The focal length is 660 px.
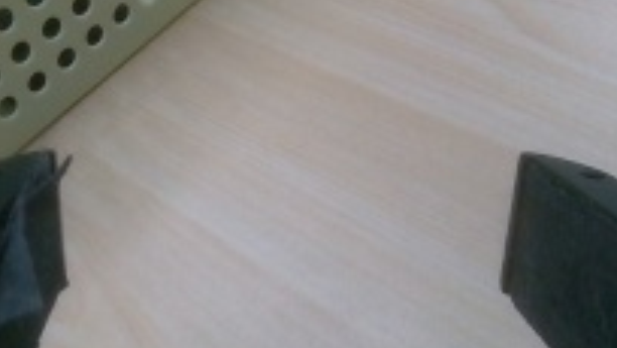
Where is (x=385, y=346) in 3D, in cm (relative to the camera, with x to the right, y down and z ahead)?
(2.0, 4.7, 18.7)

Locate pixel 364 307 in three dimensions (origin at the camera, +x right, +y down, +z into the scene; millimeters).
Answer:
(15, 38, 194)

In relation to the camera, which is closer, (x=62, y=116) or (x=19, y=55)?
(x=19, y=55)

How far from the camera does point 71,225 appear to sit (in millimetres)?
224

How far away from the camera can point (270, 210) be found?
0.218 metres

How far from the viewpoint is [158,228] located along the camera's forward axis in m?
0.218

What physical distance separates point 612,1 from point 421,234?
0.125 meters

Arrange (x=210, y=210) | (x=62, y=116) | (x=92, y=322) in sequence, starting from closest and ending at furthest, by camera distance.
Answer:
1. (x=92, y=322)
2. (x=210, y=210)
3. (x=62, y=116)

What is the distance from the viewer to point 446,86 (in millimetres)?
242

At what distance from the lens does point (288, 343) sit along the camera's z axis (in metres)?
0.190

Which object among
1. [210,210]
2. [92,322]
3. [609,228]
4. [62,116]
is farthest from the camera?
[62,116]

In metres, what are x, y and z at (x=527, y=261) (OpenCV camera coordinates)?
(0.032, 0.013, 0.102)

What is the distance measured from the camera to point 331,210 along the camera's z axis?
21.5 centimetres

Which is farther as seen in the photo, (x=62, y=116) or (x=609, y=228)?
(x=62, y=116)

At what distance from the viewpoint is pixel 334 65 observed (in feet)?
0.837

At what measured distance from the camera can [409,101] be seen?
0.239 metres

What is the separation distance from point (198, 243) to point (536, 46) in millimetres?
141

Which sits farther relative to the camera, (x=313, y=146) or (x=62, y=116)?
(x=62, y=116)

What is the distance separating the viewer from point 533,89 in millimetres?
237

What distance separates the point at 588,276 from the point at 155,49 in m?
0.221

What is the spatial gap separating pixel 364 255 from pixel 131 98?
11.7cm

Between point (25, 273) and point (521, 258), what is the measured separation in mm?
72

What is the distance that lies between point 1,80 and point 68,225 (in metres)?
0.058
